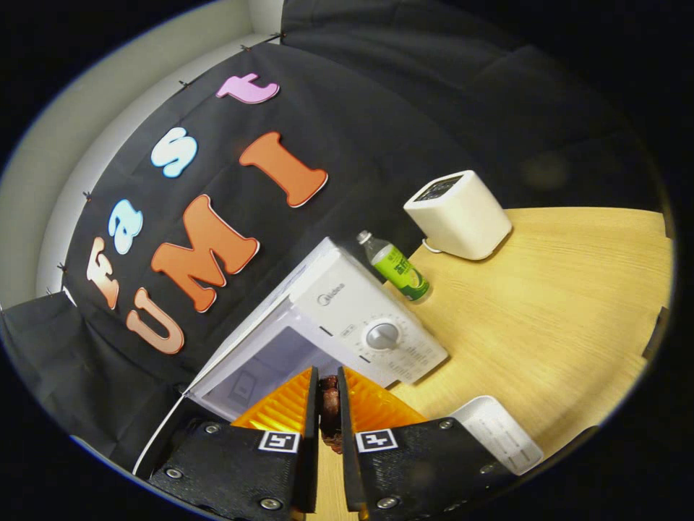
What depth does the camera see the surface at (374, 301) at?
That's 9.6 inches.

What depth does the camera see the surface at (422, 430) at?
That's 2.3 inches.

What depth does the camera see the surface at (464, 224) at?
That's 14.0 inches.

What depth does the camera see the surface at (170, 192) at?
That's 24.2 inches.

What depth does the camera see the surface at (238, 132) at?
That's 24.3 inches.

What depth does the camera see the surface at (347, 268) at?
That's 9.3 inches.

